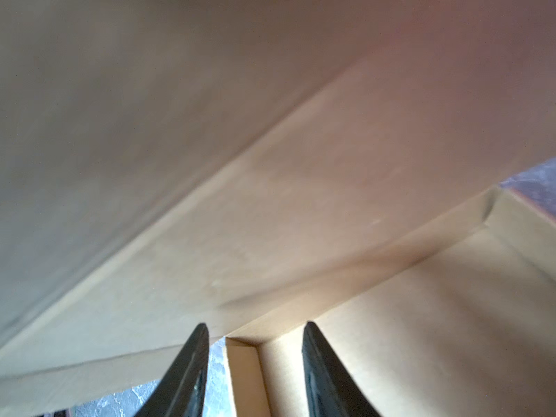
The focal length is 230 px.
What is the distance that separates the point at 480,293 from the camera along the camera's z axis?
155mm

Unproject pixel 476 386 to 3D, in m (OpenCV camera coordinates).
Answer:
(0.105, 0.089, 0.141)

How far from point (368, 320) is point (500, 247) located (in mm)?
89

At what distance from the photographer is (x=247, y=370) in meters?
0.178

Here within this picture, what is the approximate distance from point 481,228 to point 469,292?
0.039m

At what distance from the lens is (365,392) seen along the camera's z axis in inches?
6.25

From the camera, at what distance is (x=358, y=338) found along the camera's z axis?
0.172m

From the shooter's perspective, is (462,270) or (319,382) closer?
(319,382)

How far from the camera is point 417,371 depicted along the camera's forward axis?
153mm

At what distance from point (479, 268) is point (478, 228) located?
23 mm

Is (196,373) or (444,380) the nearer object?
(196,373)

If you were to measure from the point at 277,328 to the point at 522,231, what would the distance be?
6.48 inches

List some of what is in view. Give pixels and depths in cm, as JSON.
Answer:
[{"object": "tray corner wall", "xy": [242, 375], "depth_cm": 17.1}]

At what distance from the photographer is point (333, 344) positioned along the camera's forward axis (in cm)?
17.8

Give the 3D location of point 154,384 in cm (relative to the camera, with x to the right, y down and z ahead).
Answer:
(-13.1, 17.4, 23.7)

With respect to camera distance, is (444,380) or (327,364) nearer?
(327,364)

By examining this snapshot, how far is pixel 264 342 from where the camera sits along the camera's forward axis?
0.654ft

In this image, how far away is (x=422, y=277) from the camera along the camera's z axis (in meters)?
0.171
